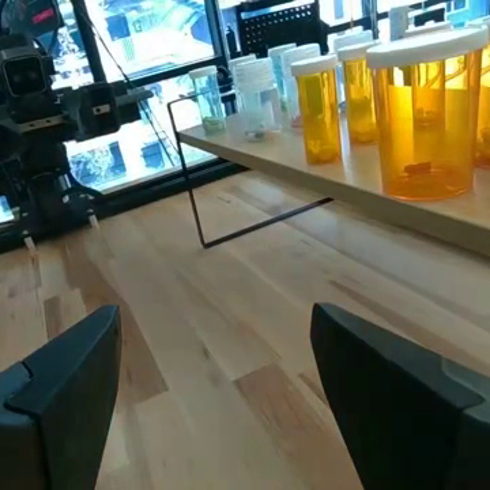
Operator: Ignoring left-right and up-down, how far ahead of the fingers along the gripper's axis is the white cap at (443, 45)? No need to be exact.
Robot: 85 millimeters
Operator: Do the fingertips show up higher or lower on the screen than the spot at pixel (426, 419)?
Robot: Higher
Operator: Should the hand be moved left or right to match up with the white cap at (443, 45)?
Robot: Right
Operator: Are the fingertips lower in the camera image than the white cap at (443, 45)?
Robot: Yes
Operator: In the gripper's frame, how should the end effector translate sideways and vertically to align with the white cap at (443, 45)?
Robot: 88 millimeters right and 68 millimeters up
